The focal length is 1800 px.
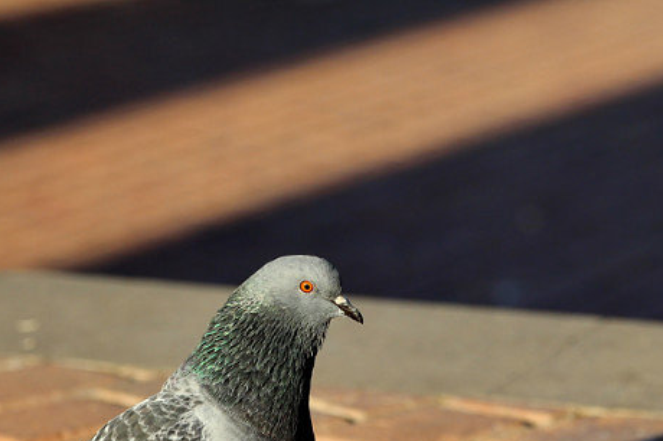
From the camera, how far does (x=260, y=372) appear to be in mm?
3130

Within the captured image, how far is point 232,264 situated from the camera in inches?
253

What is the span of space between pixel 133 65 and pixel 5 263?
126 inches

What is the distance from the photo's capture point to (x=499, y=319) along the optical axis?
4981 millimetres

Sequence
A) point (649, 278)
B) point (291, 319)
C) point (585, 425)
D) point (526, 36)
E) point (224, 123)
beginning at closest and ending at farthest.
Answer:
point (291, 319), point (585, 425), point (649, 278), point (224, 123), point (526, 36)

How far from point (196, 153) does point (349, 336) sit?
10.2ft

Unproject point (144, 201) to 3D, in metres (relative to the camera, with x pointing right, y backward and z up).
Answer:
(-0.75, -7.24, 0.08)

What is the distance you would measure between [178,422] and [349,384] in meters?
1.53

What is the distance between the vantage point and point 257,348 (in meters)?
3.14

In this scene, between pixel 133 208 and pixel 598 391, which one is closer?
pixel 598 391

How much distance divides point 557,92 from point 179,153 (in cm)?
199

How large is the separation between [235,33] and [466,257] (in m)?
3.79

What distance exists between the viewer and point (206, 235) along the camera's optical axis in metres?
6.77

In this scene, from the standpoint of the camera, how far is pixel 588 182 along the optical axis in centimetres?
745

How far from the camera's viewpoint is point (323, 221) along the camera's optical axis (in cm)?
700

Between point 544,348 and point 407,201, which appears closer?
point 544,348

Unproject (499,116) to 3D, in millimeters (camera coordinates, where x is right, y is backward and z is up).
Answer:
(785, -8440, 488)

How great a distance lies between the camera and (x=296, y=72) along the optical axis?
30.4 feet

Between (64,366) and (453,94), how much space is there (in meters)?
4.41

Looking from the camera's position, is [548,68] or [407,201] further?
[548,68]

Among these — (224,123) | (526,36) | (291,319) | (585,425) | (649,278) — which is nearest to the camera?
(291,319)

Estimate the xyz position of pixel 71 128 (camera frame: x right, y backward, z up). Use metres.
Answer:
(-1.21, -8.35, 0.42)

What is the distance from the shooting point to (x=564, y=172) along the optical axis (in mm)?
7600
